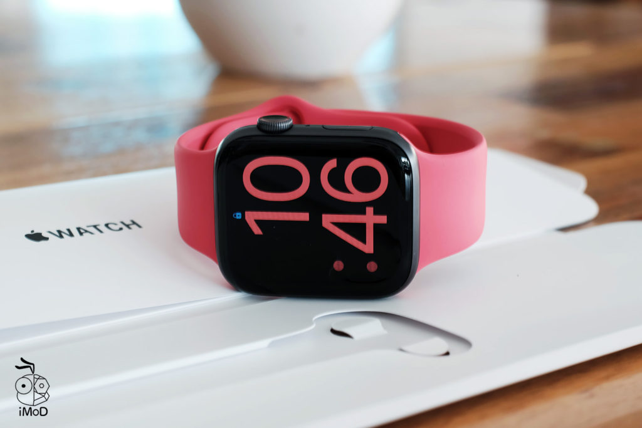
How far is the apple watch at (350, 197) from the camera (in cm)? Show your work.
Endpoints: (176, 191), (486, 205)
Actual span ≈ 7.6 cm
Apparent span = √((486 − 176)² + (205 − 191)²) = 310 px
Focal length ≈ 940 px
Depth = focal length × actual span / apparent span = 940 × 7.6 / 310 = 23.0 cm
